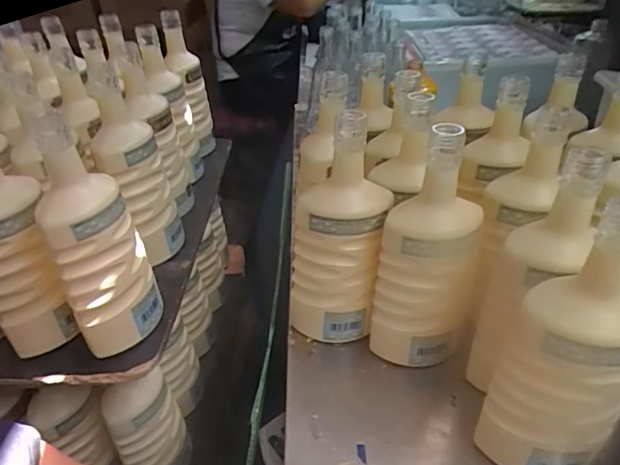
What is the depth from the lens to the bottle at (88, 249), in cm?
46.8
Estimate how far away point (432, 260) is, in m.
0.441
